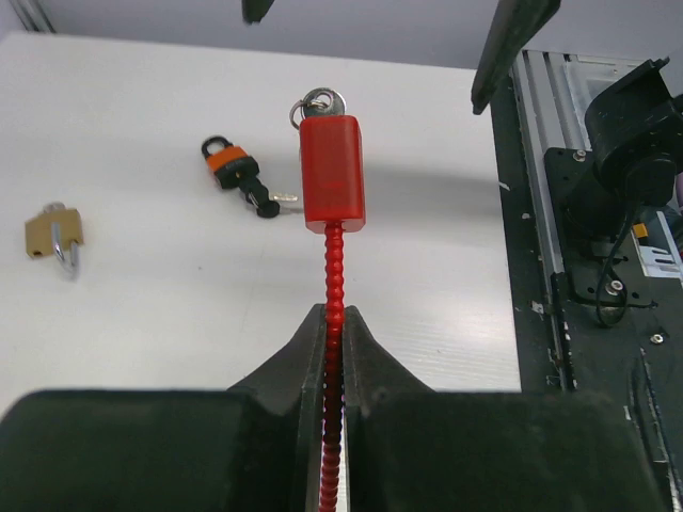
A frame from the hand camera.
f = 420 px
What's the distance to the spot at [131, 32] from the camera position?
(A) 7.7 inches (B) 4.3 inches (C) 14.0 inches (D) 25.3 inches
(D) 25.3 inches
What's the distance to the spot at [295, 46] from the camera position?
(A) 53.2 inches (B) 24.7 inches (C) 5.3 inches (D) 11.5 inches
(B) 24.7 inches
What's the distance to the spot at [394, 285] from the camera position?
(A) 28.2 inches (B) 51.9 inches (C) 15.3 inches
(C) 15.3 inches
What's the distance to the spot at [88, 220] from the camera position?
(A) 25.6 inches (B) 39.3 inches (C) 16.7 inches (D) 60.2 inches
(C) 16.7 inches
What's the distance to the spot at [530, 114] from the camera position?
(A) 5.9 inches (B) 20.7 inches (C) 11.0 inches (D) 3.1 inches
(B) 20.7 inches
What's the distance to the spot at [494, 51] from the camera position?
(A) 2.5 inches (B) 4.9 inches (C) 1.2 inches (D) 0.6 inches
(B) 4.9 inches
